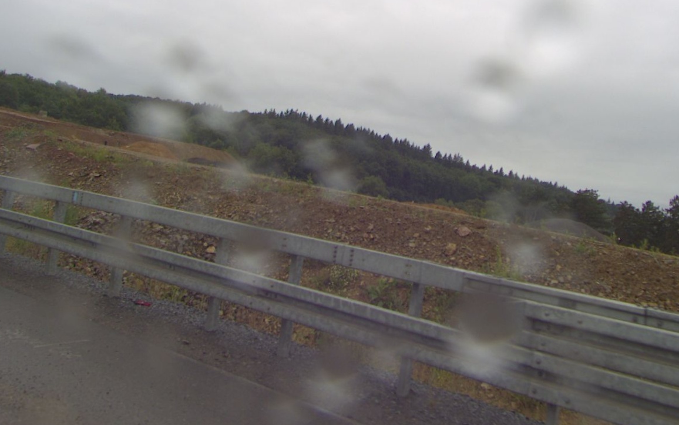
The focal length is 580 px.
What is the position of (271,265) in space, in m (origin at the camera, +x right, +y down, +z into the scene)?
(-1.47, 1.12, 12.82)

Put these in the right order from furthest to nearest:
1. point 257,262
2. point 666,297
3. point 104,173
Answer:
point 104,173 > point 257,262 > point 666,297

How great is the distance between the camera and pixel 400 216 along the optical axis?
44.9 ft

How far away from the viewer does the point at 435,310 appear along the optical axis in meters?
10.8

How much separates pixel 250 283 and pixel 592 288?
6.76 meters

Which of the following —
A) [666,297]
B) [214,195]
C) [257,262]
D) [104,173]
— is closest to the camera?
[666,297]

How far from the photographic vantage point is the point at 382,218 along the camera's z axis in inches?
534

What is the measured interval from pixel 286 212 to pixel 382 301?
14.2 ft

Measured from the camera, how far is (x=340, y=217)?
46.1 ft

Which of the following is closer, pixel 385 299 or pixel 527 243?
pixel 385 299

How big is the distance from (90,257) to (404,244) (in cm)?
741

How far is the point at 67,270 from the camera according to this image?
10.8m

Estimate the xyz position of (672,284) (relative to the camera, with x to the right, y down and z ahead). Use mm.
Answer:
(6142, 1268, 10417)

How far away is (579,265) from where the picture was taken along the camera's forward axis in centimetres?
1128

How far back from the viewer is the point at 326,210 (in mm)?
14345

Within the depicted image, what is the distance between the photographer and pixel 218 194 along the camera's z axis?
16.6m

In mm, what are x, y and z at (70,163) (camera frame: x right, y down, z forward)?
(-9204, -1628, 20389)

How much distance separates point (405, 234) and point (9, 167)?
1549 centimetres

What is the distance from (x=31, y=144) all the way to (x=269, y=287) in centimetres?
1572

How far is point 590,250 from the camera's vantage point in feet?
38.2

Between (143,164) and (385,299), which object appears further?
(143,164)

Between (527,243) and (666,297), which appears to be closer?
(666,297)

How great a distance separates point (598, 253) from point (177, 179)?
11.7 m
